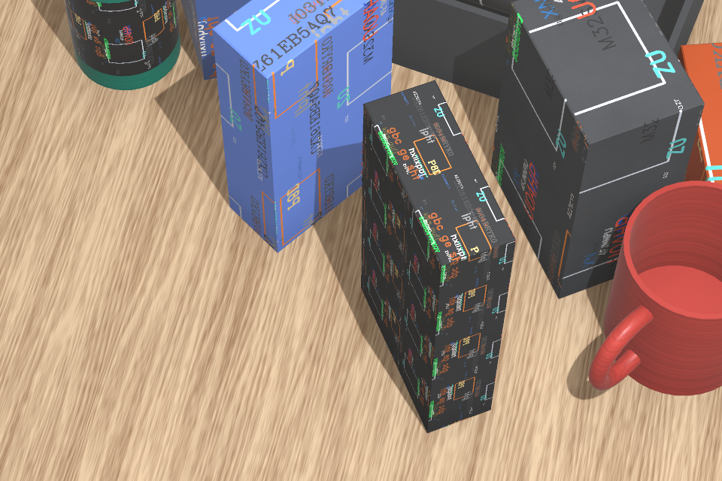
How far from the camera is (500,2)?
117.5 cm

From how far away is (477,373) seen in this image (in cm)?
103.5

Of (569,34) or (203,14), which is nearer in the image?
(569,34)

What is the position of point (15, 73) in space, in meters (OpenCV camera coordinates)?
(-0.204, -0.099, 1.191)

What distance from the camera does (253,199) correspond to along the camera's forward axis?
1107mm

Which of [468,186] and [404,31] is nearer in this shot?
[468,186]

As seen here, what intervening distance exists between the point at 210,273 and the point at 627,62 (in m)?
0.271

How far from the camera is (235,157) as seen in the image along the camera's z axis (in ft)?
3.566

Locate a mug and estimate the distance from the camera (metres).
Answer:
(681, 276), 1.122 metres

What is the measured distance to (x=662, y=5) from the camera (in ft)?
3.984

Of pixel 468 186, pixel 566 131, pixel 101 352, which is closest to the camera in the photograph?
pixel 468 186

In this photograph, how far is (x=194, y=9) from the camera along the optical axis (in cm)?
113.9

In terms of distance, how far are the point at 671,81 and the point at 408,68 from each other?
0.773ft

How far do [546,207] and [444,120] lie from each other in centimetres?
14.6

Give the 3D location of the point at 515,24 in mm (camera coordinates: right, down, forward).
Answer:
(78, -110, 1024)

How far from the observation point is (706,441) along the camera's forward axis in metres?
1.077

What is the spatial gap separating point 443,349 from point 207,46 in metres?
0.267

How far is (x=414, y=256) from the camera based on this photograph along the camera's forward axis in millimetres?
963
